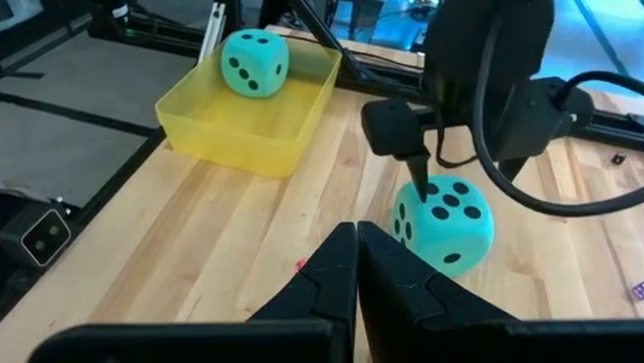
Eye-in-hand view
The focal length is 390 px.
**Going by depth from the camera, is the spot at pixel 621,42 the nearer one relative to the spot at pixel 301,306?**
no

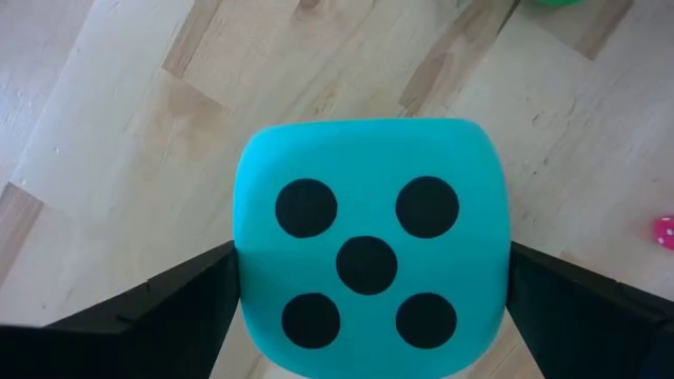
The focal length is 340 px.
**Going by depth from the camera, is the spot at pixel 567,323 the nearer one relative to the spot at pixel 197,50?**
yes

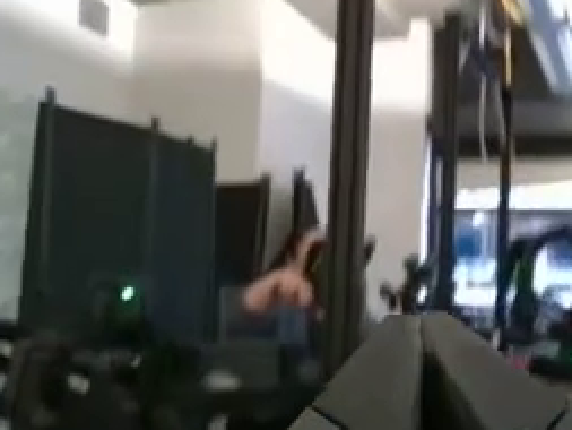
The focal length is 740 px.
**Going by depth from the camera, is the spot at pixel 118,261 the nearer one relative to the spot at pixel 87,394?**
no

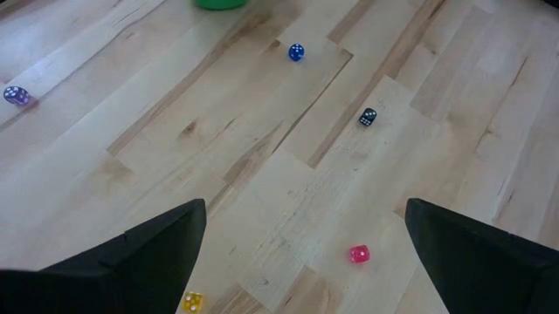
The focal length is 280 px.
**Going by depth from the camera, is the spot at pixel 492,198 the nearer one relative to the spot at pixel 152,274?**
no

